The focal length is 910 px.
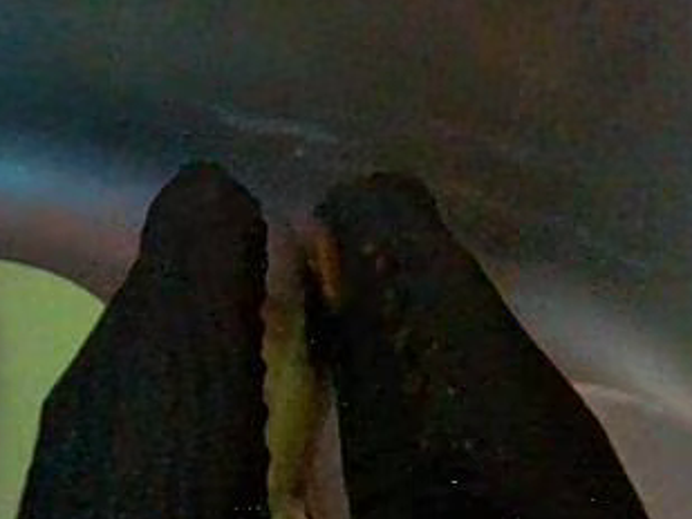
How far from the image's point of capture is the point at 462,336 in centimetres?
7.2

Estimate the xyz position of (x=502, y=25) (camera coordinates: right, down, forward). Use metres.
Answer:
(0.046, -0.070, 0.268)

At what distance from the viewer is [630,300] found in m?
0.32

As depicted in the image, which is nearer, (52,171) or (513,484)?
(513,484)

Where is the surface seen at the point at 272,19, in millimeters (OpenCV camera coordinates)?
(-23, -73, 264)

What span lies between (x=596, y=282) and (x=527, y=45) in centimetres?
8.9

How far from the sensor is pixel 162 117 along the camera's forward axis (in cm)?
28.7

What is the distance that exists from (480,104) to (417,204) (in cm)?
20.1

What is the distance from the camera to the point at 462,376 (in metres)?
0.07

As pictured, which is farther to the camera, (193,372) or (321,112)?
(321,112)

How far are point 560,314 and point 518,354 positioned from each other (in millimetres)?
256

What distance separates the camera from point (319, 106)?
285 mm

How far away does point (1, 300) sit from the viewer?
260 millimetres

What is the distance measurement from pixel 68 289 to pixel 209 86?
3.06 inches

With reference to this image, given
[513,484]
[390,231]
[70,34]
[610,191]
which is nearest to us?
[513,484]

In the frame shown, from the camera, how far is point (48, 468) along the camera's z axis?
6.3 cm

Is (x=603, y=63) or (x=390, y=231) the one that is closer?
(x=390, y=231)

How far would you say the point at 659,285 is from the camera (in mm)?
309

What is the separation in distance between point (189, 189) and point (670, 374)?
256 millimetres

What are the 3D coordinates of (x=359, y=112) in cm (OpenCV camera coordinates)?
(0.4, -4.7, 28.6)

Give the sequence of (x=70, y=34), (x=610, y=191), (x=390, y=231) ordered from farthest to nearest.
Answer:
(x=610, y=191) → (x=70, y=34) → (x=390, y=231)

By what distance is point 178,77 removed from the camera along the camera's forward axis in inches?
10.89

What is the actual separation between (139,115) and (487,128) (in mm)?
112
